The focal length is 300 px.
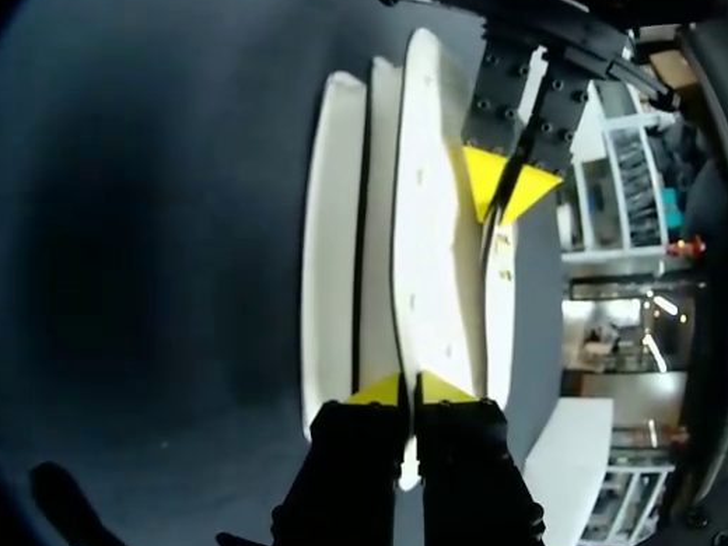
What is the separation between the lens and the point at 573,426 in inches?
16.97

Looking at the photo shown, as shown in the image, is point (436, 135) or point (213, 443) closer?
point (213, 443)

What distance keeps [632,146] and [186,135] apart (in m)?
2.896

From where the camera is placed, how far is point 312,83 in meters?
0.134

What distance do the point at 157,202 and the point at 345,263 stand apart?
8.8 cm

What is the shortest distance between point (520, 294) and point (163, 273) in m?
0.366

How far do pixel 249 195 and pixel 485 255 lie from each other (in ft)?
0.391

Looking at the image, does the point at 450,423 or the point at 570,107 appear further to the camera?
the point at 570,107

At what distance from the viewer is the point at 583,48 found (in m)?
0.071

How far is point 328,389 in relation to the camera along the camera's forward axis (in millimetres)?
134

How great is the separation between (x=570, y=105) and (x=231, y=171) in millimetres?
153

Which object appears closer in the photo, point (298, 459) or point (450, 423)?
point (450, 423)

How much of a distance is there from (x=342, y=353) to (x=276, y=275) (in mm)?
47

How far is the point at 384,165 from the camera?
0.442 feet

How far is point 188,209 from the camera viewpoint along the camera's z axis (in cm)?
9.6

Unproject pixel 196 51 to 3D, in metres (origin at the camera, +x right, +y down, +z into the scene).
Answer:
(-0.079, -0.094, 0.088)

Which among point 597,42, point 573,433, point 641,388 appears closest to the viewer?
point 597,42

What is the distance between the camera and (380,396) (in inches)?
3.45

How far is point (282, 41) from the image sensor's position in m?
0.118

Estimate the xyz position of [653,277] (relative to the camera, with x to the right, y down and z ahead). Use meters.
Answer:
(2.400, 0.080, 1.610)

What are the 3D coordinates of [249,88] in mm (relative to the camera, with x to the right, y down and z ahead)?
(-55, -82, 110)

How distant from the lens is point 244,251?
0.112m

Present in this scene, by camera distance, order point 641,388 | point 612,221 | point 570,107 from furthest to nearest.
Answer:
point 641,388 → point 612,221 → point 570,107
